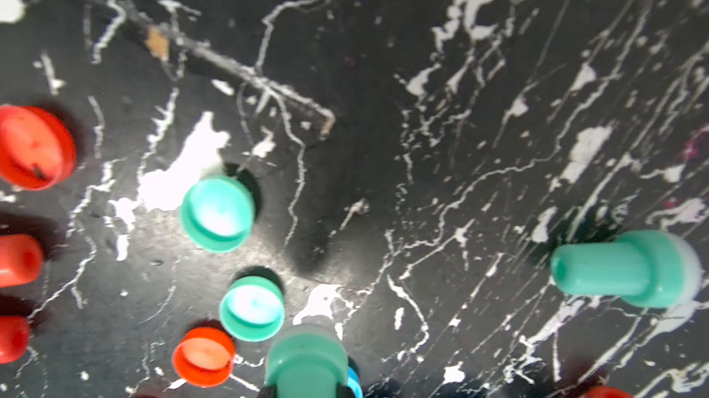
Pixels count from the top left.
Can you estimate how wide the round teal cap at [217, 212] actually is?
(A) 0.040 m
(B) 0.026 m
B
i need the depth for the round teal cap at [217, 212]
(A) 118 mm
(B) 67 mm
A
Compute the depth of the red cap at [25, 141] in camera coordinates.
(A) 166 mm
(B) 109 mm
B
